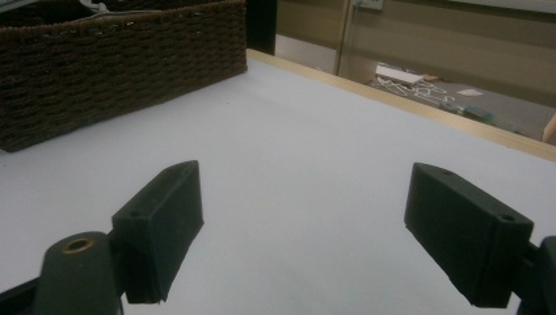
Find the distance between the basket wall @ 118,66 and the camera. I need it in centimetres. Return JSON. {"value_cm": 37}
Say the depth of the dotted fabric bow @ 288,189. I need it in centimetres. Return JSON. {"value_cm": null}
